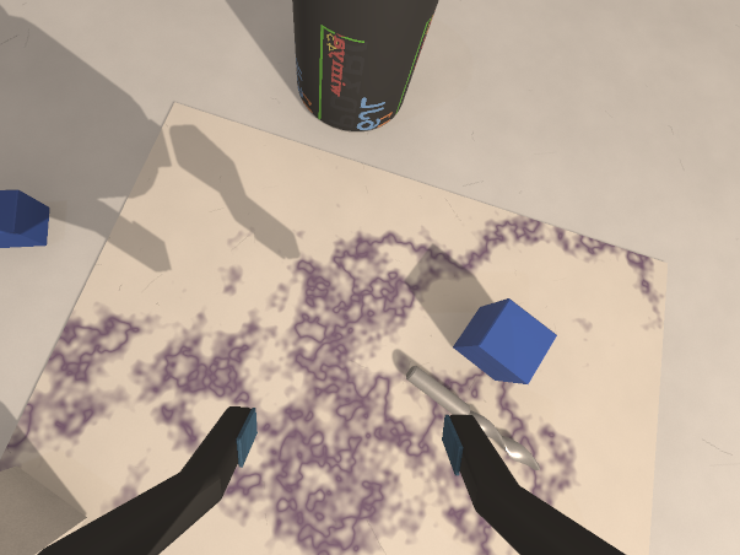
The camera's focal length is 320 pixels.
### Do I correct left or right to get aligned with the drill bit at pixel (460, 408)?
Right.

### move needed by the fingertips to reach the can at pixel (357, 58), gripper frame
Right 0.2 centimetres; up 14.6 centimetres; forward 8.7 centimetres.

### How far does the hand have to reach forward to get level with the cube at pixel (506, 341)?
About 5.4 centimetres.

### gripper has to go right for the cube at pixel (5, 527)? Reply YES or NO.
NO.

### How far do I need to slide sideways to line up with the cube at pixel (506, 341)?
Right 7.9 centimetres.

